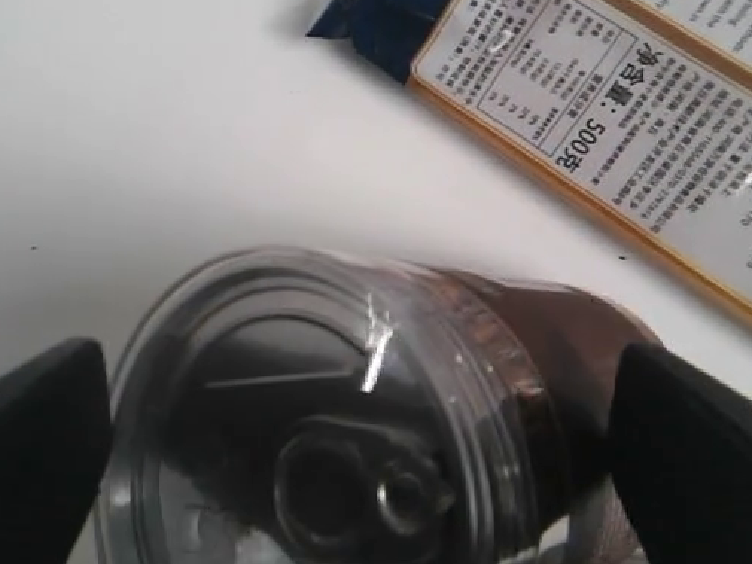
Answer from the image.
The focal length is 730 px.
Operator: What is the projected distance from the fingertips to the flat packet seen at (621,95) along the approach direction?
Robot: 102 mm.
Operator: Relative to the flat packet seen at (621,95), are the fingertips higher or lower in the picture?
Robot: Lower.
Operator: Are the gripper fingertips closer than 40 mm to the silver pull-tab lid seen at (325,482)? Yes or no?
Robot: Yes.
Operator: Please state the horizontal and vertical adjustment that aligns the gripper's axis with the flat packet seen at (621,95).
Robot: 74 mm to the right and 37 mm up.
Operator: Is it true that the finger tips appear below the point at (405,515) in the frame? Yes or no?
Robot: No.
